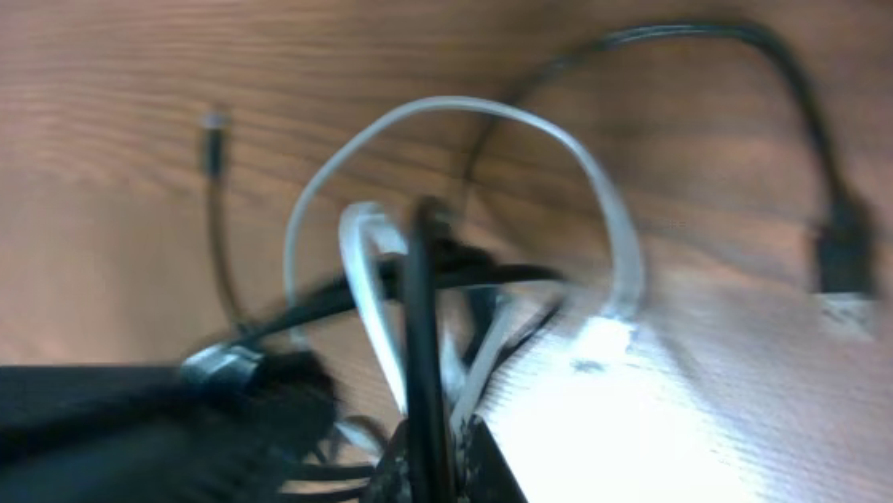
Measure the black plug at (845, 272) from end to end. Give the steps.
Actual size ≈ 4.5 cm
Opposite edges: (843, 198), (847, 336)
Size in the image = sqrt((847 - 843)^2 + (336 - 198)^2) = 138 px
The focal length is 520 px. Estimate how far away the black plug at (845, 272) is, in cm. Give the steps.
Distance from the camera = focal length * actual size / size in the image = 520 * 4.5 / 138 = 17.0 cm
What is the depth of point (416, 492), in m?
0.076
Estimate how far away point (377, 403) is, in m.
0.290
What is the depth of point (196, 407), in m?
0.117
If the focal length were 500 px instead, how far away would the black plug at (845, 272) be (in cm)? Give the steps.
Distance from the camera = focal length * actual size / size in the image = 500 * 4.5 / 138 = 16.3 cm
